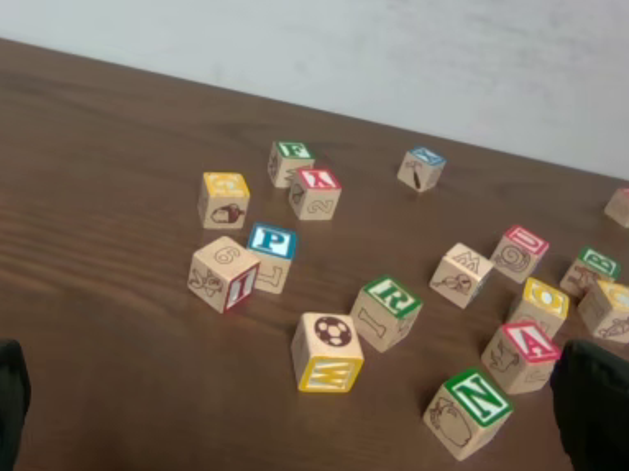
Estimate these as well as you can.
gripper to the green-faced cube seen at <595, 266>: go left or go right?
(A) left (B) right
B
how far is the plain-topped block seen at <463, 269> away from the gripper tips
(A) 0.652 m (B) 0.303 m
B
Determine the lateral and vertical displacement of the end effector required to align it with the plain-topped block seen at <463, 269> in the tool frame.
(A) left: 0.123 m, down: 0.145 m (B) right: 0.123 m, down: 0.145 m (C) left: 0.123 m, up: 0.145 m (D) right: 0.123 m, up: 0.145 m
B
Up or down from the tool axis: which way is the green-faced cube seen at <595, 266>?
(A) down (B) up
A
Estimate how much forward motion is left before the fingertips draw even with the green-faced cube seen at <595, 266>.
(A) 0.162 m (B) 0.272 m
B
